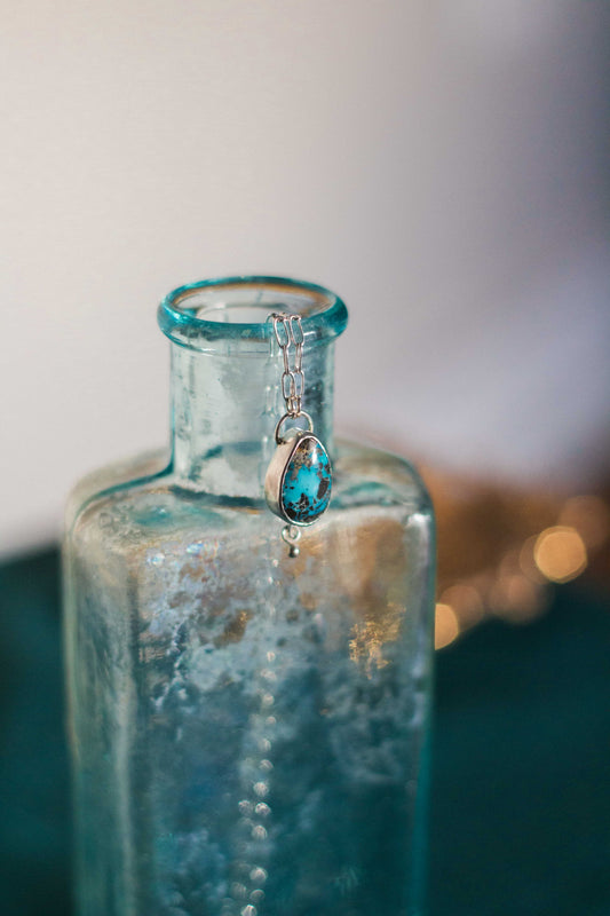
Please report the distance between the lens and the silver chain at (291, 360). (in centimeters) 23 centimeters.
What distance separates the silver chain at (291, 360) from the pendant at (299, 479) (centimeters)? 2 centimeters.
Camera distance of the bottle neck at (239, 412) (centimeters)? 24 centimeters.
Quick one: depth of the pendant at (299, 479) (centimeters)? 23 centimeters.
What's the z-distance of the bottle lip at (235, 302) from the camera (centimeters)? 25 centimeters.
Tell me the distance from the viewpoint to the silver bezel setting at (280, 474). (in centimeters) 23 centimeters.
